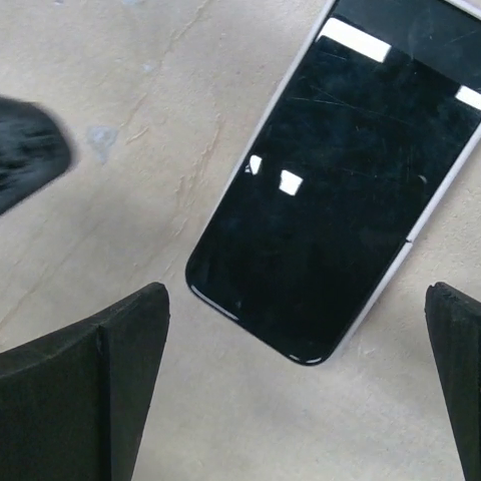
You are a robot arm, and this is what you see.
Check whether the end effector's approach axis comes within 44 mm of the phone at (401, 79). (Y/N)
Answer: N.
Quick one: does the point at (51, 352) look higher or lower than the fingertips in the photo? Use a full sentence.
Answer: The point at (51, 352) is lower in the photo.
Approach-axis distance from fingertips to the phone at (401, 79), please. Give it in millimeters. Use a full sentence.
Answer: Measured along the approach axis, the fingertips are short of the phone at (401, 79) by 66 mm.
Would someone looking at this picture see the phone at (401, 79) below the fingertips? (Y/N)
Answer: N.
